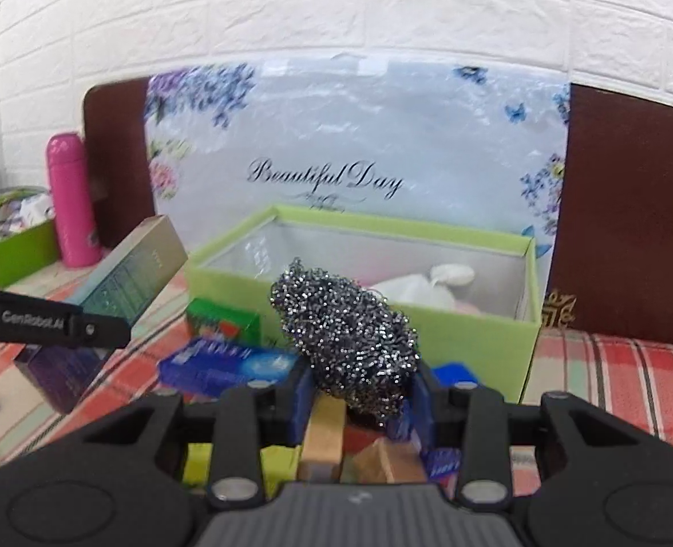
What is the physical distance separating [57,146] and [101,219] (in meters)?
0.147

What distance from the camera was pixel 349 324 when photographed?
141 millimetres

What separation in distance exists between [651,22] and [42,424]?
654 millimetres

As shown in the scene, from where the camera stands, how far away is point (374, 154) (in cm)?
40.4

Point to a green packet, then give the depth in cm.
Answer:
[221, 322], 31.8 cm

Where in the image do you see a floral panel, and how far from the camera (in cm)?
(358, 157), 41.0 cm

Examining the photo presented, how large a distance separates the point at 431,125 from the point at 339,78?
0.102 m

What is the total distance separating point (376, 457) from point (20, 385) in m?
0.336

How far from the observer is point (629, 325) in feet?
1.214

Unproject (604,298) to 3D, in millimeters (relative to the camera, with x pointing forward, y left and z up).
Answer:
(373, -272, -28)

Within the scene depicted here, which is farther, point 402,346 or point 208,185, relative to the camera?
point 208,185

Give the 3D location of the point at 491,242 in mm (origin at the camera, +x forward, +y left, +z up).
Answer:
(388, -148, 30)

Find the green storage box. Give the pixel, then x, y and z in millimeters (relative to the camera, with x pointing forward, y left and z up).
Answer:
(472, 334), at (263, -87, -40)

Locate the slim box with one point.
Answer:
(129, 288)

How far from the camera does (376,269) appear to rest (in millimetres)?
442

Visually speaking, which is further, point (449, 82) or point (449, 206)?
point (449, 206)

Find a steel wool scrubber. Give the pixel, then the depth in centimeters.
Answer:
[347, 337], 13.7 centimeters

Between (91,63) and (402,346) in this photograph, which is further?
(91,63)

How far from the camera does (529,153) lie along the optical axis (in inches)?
13.78

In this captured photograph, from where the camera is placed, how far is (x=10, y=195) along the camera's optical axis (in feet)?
2.150

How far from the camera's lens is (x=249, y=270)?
42.1 centimetres

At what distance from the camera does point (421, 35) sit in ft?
1.187

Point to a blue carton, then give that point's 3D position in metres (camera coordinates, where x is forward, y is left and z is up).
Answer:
(226, 365), at (0.283, 0.076, -0.064)
